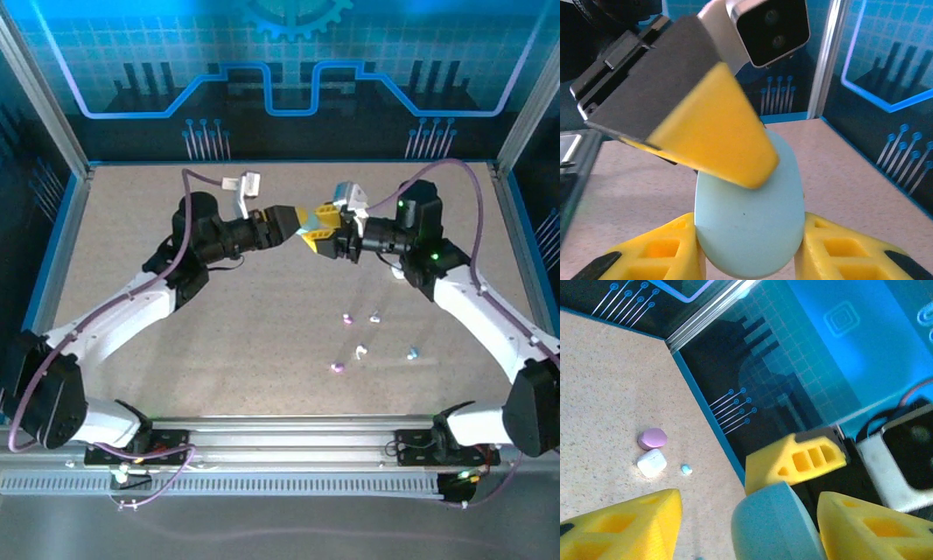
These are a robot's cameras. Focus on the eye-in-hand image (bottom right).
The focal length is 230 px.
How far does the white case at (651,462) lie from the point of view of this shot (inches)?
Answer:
16.7 in, roughly.
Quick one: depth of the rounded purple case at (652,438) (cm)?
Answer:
Close to 45.4 cm.
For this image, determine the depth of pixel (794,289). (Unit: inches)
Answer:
Maybe 25.3 in.
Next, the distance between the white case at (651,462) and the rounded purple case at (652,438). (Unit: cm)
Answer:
5.5 cm or so.
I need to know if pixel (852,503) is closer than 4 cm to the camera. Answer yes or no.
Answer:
No.
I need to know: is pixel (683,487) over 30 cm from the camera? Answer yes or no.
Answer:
Yes.
